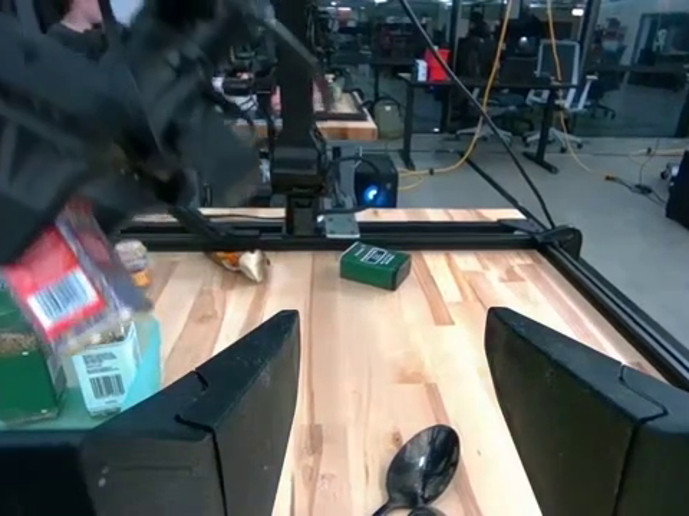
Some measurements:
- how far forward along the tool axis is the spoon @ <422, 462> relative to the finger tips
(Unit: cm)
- 17.5cm
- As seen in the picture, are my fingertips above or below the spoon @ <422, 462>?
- above
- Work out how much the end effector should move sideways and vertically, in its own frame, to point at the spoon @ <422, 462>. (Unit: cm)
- right 3.6cm, down 20.8cm
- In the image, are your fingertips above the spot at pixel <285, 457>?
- yes
